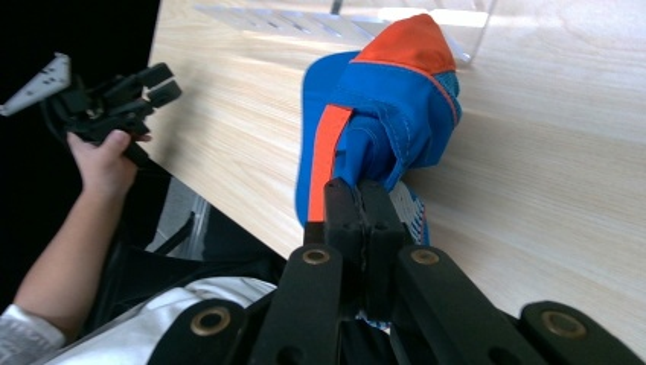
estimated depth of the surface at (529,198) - 8.4 inches
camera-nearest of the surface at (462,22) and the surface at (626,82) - the surface at (626,82)
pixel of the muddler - muddler not found
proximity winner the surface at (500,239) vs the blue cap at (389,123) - the blue cap at (389,123)
